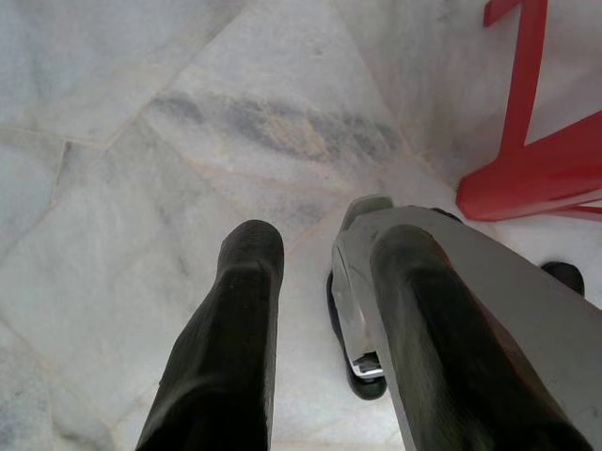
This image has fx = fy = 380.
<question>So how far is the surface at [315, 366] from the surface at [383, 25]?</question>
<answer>~511 millimetres</answer>
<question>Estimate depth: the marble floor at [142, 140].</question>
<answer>~570 millimetres</answer>
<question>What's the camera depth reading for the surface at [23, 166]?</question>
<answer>~578 millimetres</answer>
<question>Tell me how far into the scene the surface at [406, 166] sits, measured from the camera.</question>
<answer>~553 millimetres</answer>
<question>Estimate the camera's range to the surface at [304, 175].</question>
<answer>~559 millimetres</answer>
